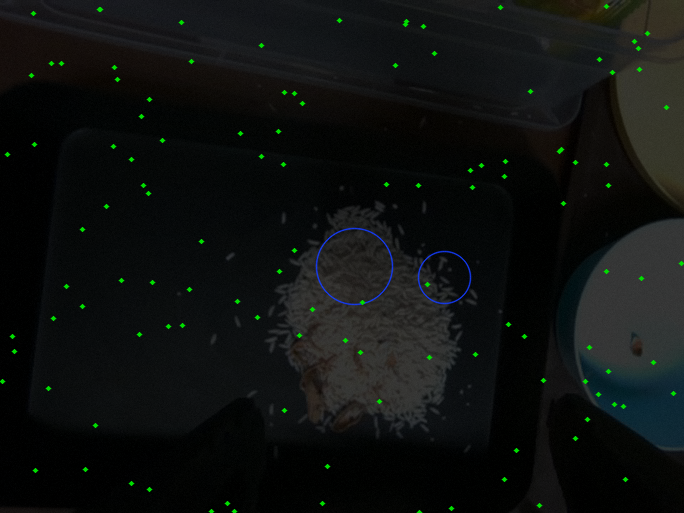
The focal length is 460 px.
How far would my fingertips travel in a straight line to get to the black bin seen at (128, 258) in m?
Approx. 0.207 m

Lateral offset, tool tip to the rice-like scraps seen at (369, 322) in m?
0.017 m left

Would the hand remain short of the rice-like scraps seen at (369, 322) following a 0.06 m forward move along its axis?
Yes

